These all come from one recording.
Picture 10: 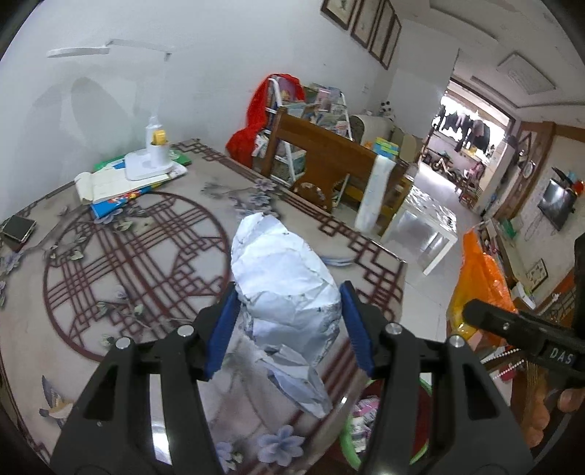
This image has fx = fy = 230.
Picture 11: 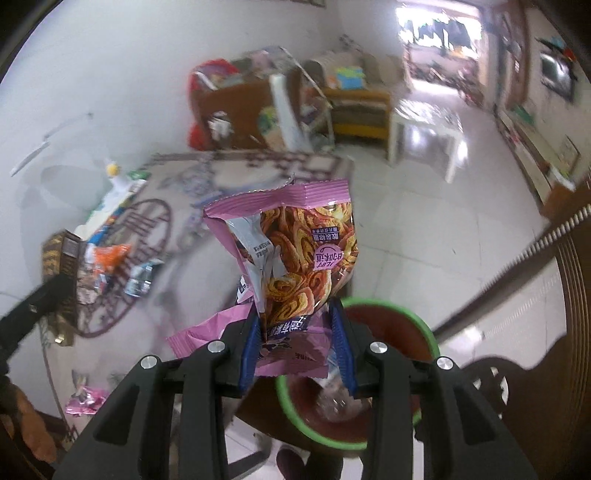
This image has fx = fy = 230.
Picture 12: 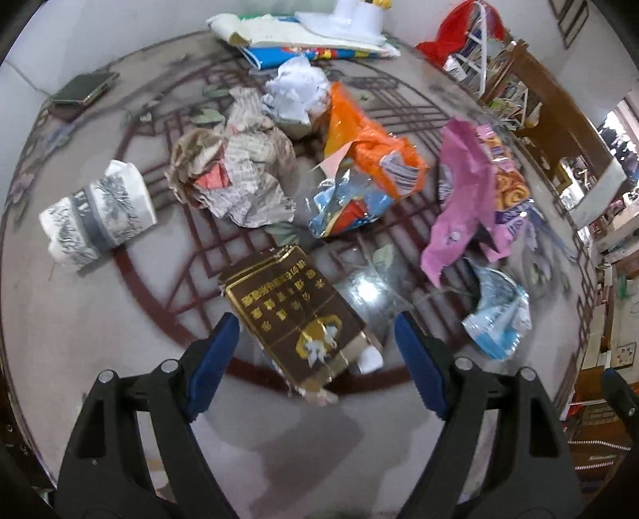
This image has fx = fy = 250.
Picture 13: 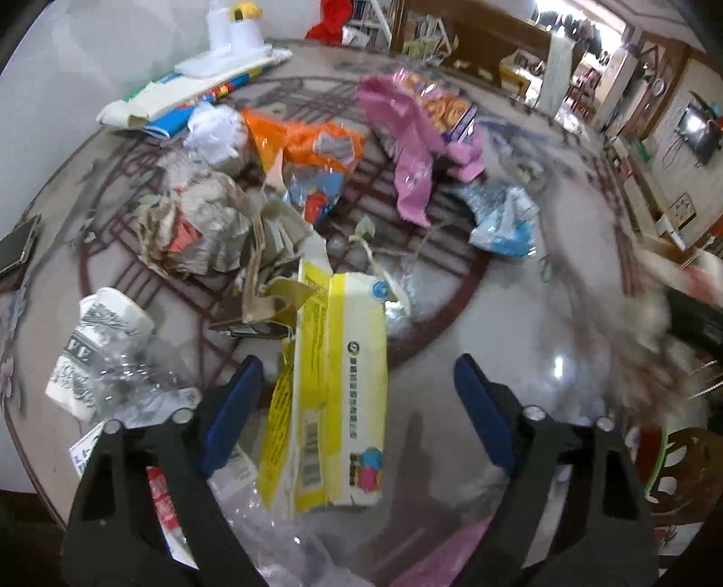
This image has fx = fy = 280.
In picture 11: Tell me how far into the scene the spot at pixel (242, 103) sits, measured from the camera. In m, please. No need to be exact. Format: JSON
{"estimate_m": 0.5}
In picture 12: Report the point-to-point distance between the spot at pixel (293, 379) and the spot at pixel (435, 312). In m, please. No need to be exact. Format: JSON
{"estimate_m": 0.1}
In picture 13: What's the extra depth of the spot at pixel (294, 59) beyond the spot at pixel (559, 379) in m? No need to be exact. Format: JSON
{"estimate_m": 0.2}
